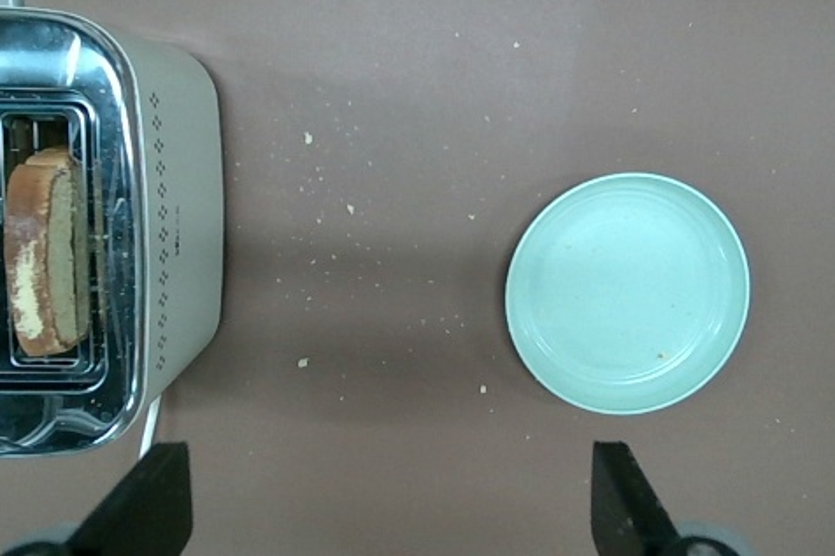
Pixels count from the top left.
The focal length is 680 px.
Q: Shifting the gripper to the camera's left: is that moving closer to the toaster?
A: Yes
Q: If the toaster were removed, would the number of items to the right of the gripper, from the camera's view, go down?
A: No
